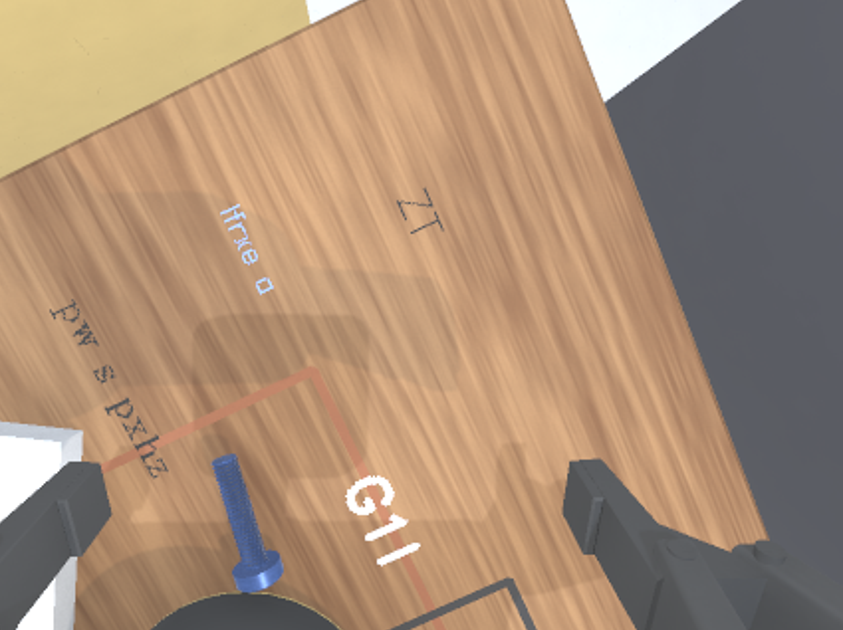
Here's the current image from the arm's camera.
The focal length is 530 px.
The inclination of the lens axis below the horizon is 83°.
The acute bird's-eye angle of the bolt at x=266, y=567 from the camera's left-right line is 76°.
